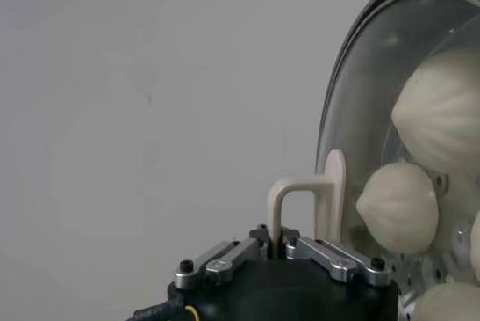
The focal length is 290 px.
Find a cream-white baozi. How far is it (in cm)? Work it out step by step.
Pixel: (397, 202)
Endpoints: (379, 169), (424, 249)
Span in pixels = √((424 − 379)² + (249 − 169)²) = 92 px
Physical span ≈ 7.4 cm
Distance from the camera = focal length × physical span ÷ span in pixels = 290 × 7.4 ÷ 92 = 23.3 cm
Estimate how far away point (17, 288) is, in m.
0.48
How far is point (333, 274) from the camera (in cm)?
15.7
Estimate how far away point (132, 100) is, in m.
0.47
